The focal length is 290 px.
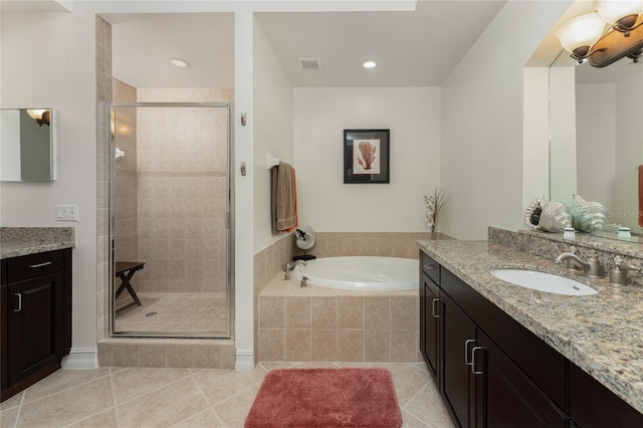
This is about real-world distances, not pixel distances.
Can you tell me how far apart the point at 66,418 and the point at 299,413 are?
49.6 inches

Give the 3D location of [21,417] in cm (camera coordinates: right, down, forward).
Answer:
(-162, 110, 156)

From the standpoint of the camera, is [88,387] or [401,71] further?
[401,71]

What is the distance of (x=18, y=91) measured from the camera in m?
2.05

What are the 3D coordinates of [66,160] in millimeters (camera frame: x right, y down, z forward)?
(-1803, -380, 2055)

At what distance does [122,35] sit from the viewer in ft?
7.64

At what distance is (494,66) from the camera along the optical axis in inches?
82.0

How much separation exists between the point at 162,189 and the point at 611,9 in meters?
2.88

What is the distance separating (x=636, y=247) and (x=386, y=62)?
7.66 ft

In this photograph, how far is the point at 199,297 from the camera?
245cm

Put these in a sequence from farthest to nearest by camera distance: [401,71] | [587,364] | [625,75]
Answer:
[401,71]
[625,75]
[587,364]

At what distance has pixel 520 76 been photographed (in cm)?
177

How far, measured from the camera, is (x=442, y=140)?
10.8 ft

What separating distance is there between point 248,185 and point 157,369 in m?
1.44

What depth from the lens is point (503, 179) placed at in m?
2.00

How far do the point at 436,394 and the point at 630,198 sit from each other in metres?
1.43

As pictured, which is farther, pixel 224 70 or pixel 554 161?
pixel 224 70

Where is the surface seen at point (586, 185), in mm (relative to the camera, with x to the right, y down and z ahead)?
(1365, -148, 1497)

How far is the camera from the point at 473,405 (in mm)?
1146

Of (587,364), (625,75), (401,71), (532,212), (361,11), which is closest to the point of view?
(587,364)

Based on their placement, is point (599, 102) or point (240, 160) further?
point (240, 160)

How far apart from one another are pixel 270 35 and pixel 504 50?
5.56 feet

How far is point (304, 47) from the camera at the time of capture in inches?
97.6
